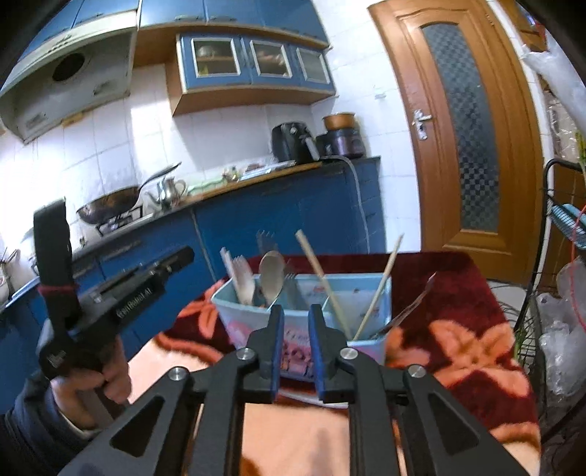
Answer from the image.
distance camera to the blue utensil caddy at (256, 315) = 21 cm
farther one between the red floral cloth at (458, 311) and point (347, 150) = point (347, 150)
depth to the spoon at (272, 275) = 25 cm
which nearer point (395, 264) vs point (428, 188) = point (395, 264)
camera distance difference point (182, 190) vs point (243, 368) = 99 cm
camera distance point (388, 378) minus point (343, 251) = -121 cm
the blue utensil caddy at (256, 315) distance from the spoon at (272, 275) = 6 cm
